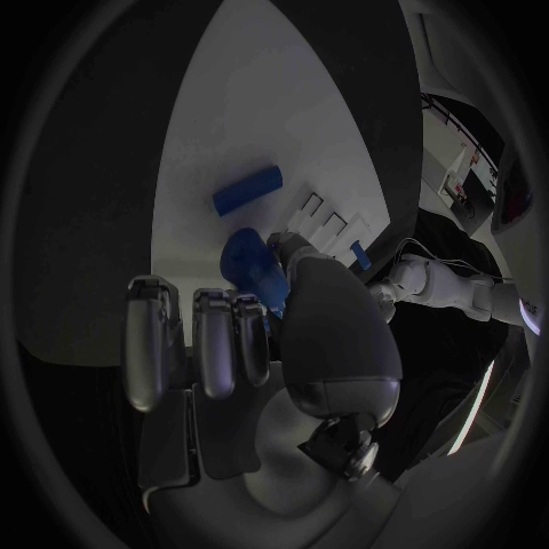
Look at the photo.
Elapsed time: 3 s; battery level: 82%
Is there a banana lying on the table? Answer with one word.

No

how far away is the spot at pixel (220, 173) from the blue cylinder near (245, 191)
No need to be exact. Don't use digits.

Two centimetres

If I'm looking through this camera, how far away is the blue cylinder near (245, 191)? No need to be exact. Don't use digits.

Ten centimetres

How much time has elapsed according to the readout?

The elapsed time is 3 s.

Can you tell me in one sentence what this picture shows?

A dark robotic hand reaches over a pale tabletop with several blue objects on it, seen through a wide-angle lens.

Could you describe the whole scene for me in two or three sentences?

A wide-angle wrist camera looks past a dark mechanical hand toward a pale table surface with blue objects on it. Another robotic hand and a light-coloured arm come in from the right. The picture is dim, with dark edges and a bright strip of light at the lower right.

